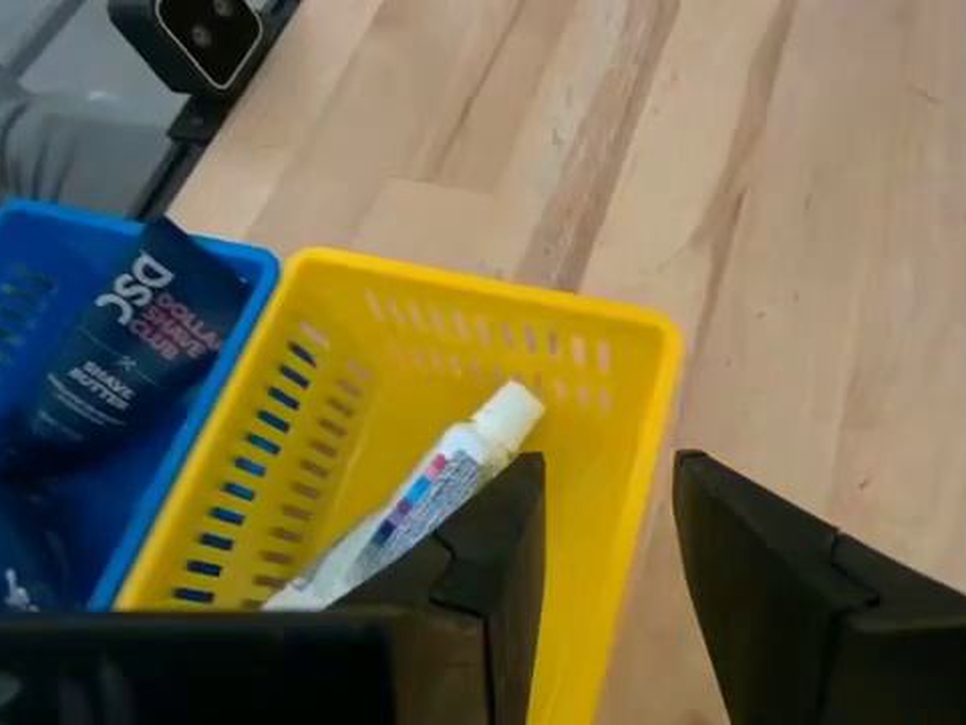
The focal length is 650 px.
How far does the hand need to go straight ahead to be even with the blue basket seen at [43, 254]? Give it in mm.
roughly 121 mm
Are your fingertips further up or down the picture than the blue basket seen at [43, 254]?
down
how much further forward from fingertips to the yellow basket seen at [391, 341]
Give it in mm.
roughly 102 mm
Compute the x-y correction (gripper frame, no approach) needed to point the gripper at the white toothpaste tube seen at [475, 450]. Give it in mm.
left: 31 mm; down: 33 mm
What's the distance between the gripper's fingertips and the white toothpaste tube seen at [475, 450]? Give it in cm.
roughly 8.4 cm
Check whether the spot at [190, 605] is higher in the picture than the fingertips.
no
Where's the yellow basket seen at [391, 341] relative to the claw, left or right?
left
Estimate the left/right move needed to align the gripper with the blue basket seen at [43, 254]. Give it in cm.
left: 18.0 cm
